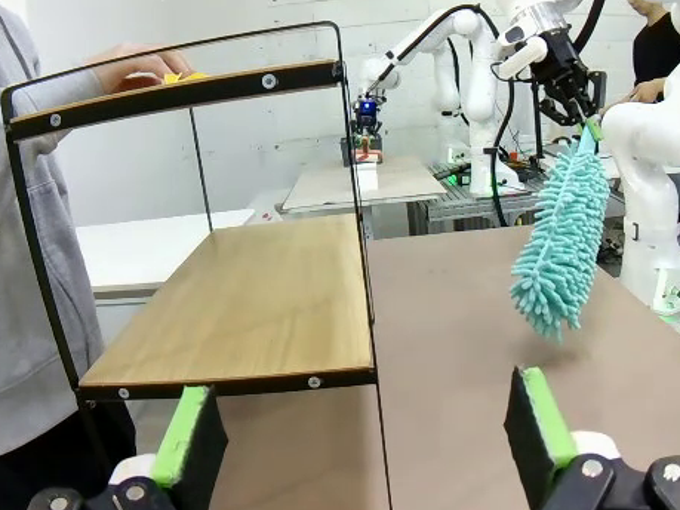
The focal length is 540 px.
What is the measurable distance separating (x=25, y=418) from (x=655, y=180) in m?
1.045

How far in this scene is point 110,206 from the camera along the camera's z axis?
2.298m

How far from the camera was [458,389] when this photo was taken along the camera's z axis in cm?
56.6

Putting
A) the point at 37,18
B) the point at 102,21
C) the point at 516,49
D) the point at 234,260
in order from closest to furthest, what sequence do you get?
the point at 234,260
the point at 516,49
the point at 37,18
the point at 102,21

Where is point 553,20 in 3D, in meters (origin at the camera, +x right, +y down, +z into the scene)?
(0.336, -0.361, 0.737)

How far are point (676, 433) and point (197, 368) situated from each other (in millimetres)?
433

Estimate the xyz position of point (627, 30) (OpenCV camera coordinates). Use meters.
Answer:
(2.109, -1.601, 3.287)

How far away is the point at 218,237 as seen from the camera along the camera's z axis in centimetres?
65.3

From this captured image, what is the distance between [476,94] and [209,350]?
1.924m

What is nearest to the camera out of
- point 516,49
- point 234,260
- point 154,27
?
point 234,260

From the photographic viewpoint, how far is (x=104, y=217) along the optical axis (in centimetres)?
222.8

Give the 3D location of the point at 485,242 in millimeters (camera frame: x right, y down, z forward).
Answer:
(286, -23, 1035)

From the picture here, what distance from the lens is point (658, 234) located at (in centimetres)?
88.0

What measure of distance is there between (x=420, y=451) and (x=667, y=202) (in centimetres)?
71.3

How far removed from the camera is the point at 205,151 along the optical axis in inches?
138.21

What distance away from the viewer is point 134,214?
254.8 cm

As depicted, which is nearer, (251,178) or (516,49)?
(516,49)

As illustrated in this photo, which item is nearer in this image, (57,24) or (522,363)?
(522,363)

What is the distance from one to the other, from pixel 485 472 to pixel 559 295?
0.727ft

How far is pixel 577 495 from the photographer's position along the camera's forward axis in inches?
3.35

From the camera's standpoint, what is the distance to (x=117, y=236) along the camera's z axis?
142.2cm

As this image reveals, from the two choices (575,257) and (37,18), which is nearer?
(575,257)

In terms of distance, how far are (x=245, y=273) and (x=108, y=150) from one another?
7.005 ft
